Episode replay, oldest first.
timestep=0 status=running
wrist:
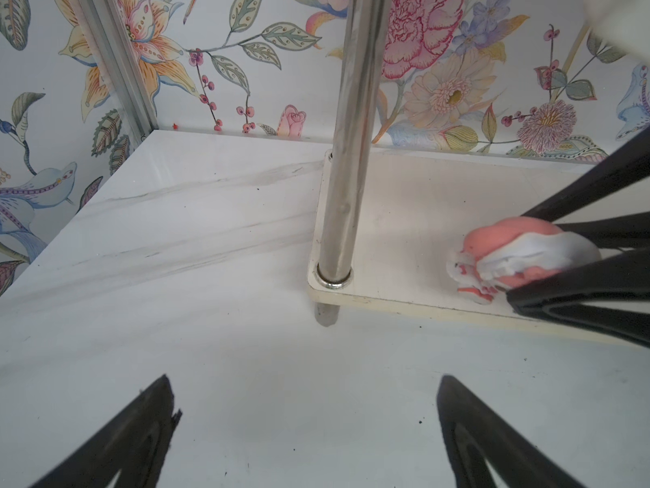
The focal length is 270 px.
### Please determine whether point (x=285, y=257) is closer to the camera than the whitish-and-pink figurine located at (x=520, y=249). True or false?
False.

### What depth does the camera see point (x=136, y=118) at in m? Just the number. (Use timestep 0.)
0.474

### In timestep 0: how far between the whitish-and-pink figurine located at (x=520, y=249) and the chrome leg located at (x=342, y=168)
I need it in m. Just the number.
0.089

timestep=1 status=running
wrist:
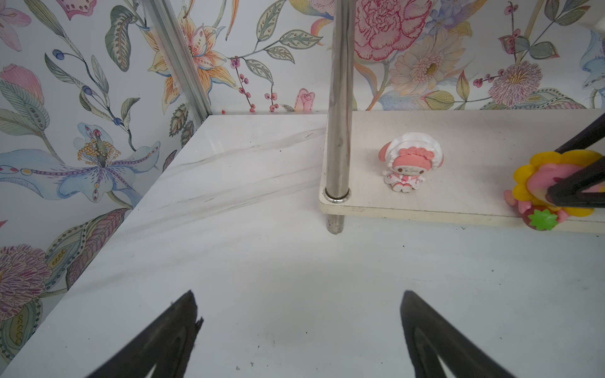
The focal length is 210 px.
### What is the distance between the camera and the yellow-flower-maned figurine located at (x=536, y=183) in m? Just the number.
0.180

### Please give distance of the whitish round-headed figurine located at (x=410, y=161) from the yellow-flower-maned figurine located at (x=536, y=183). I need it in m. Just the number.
0.100

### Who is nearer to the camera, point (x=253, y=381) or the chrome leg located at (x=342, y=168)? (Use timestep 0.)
chrome leg located at (x=342, y=168)

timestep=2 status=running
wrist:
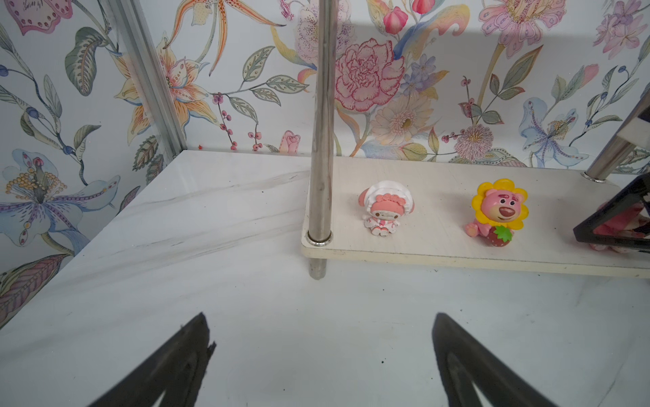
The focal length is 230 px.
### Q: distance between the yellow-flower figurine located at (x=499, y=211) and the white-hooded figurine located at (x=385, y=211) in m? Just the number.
0.122

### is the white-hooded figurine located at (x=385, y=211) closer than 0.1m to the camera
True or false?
False.

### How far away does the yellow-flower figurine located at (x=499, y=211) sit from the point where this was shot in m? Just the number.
0.242

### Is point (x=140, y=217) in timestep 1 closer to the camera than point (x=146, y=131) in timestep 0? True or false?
True.

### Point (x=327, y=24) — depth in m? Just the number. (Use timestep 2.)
0.139

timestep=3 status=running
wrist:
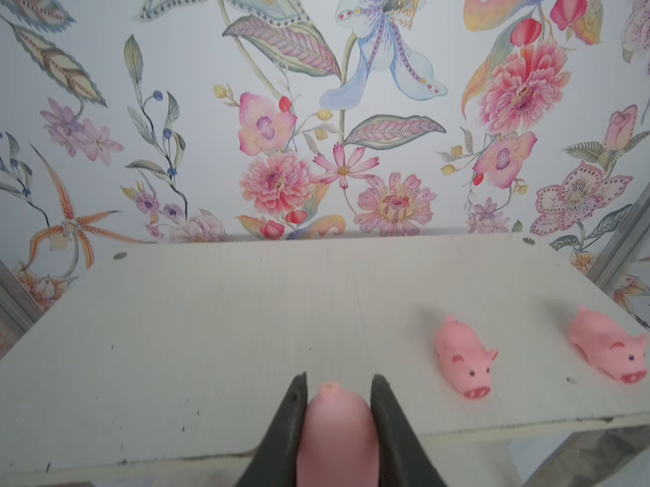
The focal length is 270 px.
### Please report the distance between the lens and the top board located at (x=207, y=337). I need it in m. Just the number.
0.219

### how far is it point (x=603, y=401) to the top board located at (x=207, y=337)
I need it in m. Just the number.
0.278

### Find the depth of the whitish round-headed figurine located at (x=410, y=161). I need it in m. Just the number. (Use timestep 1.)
0.204

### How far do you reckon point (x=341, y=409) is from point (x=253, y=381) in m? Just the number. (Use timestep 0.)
0.074

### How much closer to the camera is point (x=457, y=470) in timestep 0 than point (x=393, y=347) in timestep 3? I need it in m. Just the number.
0.120

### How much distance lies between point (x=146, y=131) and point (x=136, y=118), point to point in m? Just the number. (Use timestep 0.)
0.023

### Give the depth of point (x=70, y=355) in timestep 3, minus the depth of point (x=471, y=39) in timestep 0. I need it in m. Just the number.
-0.211

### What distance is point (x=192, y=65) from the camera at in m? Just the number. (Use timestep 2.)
0.477

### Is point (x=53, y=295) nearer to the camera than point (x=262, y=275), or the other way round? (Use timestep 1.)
point (x=262, y=275)

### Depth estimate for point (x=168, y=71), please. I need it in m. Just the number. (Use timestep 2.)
0.484

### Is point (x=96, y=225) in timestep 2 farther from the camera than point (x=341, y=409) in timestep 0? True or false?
True.

